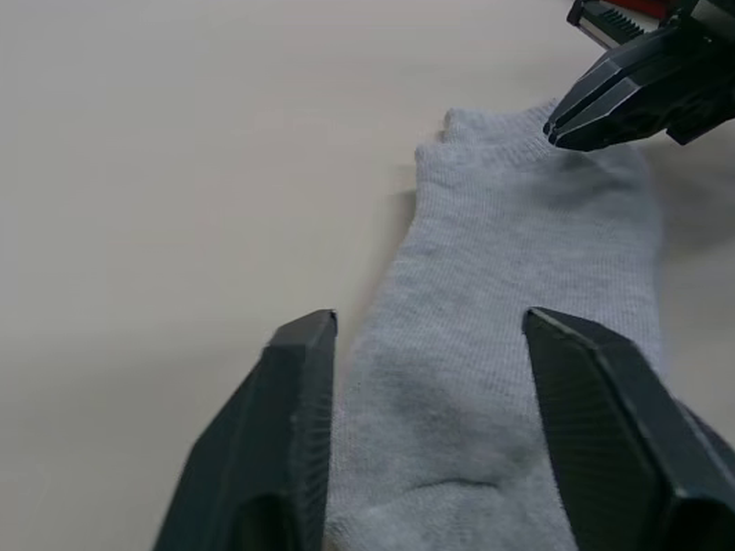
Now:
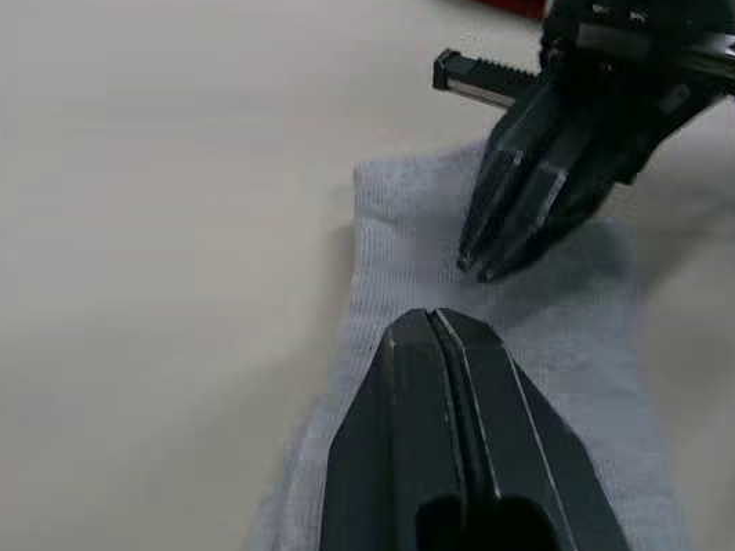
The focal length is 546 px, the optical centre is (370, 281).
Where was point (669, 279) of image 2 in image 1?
out of view
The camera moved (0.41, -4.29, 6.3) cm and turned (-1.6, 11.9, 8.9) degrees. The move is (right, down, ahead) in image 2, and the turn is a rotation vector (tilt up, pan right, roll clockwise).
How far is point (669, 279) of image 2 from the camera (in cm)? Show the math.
Same point in image 1: out of view, so can't triangulate
Estimated depth ≈ 18.1 cm
